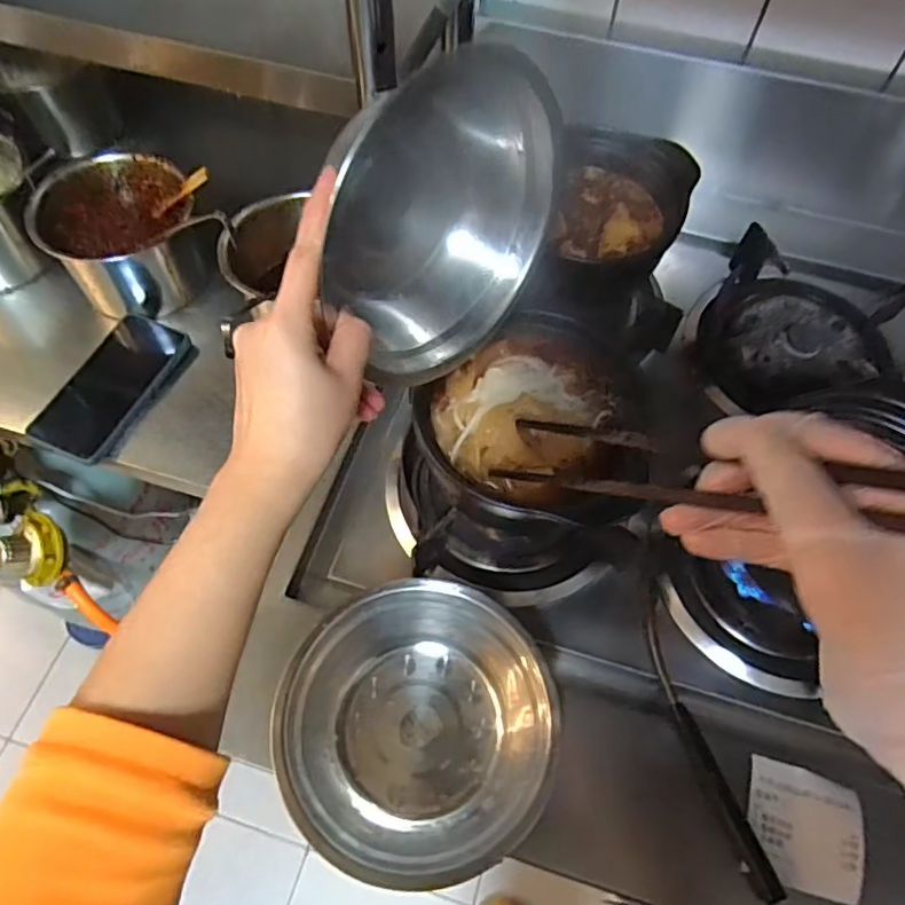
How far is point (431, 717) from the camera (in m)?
0.45
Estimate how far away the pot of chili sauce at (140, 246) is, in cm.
68.3
